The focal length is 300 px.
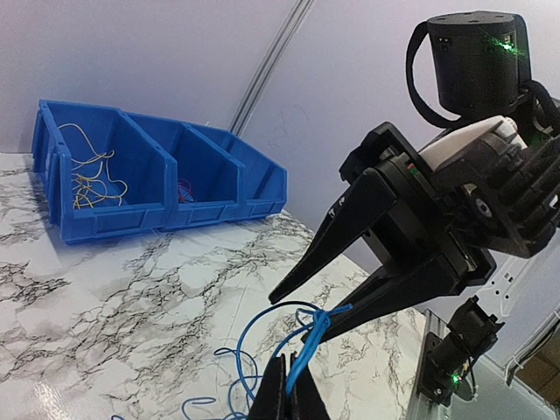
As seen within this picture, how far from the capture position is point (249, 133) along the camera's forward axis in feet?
2.79

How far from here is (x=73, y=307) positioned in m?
0.23

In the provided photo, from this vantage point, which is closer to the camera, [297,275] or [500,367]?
[297,275]

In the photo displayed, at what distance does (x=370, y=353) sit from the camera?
1.328 feet

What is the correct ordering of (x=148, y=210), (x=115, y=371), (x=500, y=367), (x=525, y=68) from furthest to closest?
(x=500, y=367) → (x=148, y=210) → (x=115, y=371) → (x=525, y=68)

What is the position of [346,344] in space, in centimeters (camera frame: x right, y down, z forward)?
(9.0, 18.9, 40.1)

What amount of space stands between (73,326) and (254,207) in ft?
1.25

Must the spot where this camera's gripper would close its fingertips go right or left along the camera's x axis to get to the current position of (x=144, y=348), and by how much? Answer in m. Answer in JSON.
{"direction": "left", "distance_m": 0.138}

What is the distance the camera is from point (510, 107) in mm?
129

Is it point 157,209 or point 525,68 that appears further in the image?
point 157,209

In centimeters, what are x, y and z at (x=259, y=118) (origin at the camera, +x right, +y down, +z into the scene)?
(-7.7, -28.4, 83.2)

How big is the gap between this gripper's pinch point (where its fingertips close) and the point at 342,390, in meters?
0.28

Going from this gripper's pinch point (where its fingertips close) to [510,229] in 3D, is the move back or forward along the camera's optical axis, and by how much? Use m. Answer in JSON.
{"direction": "back", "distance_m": 0.028}

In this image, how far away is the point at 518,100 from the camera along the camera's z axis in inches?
4.89

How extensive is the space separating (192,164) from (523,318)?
829 millimetres

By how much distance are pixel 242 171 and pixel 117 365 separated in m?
0.37

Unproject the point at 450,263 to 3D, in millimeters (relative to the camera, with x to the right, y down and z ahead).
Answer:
(78, 23, 124)

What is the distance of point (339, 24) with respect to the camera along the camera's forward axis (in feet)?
2.25

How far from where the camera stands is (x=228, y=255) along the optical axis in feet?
1.50

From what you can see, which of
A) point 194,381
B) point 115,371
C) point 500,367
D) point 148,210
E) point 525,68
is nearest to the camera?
point 525,68

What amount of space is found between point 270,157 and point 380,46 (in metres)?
0.43

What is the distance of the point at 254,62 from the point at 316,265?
77.2 cm

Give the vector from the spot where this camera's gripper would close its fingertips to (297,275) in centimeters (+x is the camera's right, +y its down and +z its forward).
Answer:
(0.4, -2.5, 4.4)

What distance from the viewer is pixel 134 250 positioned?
13.98 inches

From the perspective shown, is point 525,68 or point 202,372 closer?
point 525,68

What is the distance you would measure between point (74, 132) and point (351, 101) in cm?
62.2

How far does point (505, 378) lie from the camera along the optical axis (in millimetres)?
504
